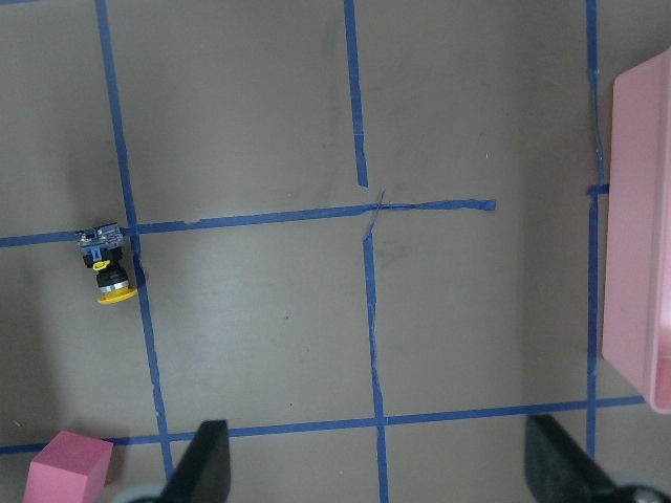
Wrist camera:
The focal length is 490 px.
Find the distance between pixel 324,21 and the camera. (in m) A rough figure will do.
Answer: 0.48 m
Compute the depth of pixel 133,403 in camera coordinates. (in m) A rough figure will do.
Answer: 0.54 m
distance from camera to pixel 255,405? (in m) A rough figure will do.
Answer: 0.54 m
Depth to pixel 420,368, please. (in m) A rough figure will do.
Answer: 0.53 m
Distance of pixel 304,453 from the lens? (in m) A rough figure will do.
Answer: 0.55 m
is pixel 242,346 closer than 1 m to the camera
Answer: yes
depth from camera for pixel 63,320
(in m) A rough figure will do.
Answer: 0.53 m
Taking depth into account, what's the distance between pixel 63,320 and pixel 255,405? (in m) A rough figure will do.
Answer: 0.23 m
